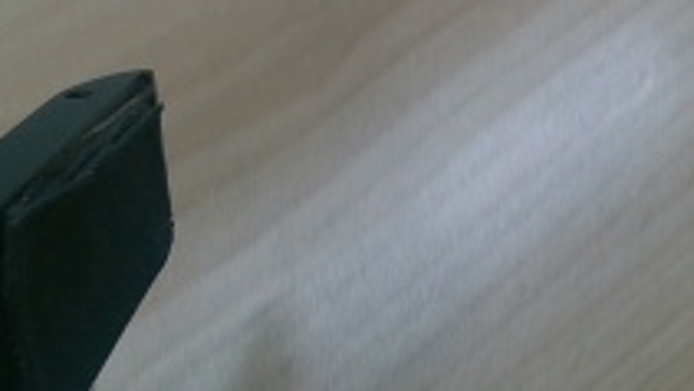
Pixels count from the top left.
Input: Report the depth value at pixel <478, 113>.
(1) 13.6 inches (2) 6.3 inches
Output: 2
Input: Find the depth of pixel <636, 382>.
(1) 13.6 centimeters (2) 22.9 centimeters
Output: 1
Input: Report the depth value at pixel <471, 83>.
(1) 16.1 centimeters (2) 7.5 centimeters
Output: 1
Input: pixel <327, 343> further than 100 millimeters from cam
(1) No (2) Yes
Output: 2
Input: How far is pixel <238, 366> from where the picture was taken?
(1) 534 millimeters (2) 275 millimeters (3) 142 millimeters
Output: 3
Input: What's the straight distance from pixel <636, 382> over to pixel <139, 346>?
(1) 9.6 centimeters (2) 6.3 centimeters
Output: 1
